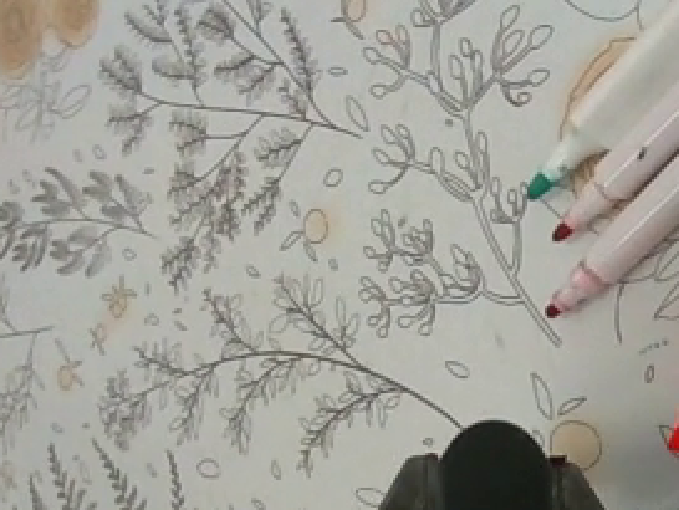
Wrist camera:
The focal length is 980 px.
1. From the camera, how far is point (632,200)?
18.8cm
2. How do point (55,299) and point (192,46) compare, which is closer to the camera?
Point (192,46)
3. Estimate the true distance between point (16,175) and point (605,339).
25.2cm
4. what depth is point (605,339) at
19.2cm
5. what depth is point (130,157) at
32.1cm
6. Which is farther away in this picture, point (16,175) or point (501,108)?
Point (16,175)
